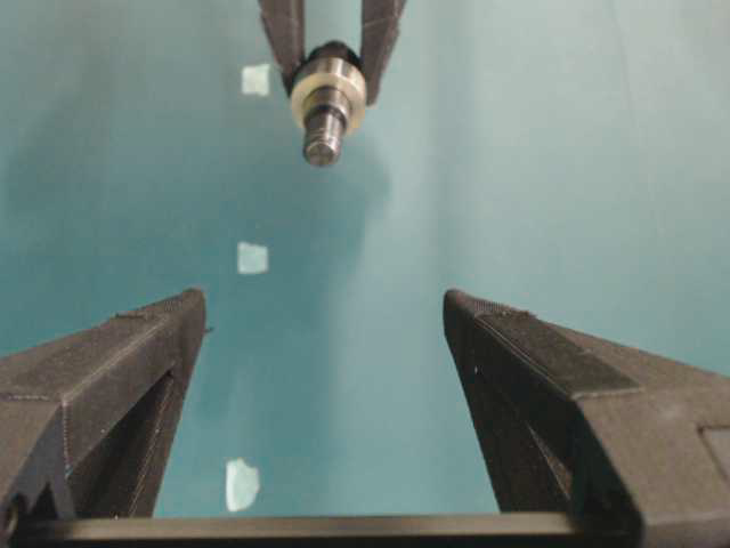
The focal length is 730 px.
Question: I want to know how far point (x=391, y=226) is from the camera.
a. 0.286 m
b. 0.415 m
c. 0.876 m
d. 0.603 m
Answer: a.

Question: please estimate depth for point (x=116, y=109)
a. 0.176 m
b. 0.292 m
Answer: b.

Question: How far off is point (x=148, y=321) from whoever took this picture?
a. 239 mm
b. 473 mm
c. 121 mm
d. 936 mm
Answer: c.

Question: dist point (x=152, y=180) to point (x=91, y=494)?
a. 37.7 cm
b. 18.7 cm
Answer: b.

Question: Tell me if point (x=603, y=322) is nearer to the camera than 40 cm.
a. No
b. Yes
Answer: b.

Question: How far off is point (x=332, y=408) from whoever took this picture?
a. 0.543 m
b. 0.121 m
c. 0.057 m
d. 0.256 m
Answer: d.

